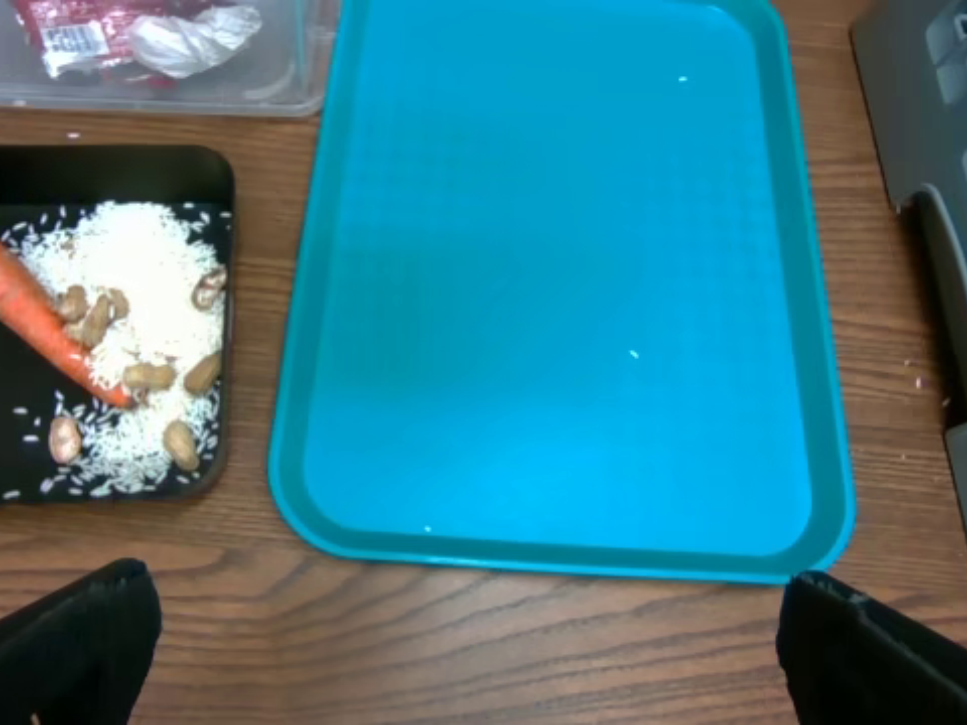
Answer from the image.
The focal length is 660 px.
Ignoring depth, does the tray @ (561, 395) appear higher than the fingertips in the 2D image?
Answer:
yes
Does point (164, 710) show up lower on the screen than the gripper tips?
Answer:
yes
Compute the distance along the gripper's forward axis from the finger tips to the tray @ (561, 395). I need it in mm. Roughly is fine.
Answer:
243 mm
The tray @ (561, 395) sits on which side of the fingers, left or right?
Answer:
right
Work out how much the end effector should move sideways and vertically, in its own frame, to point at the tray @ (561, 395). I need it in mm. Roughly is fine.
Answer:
right 49 mm, down 101 mm
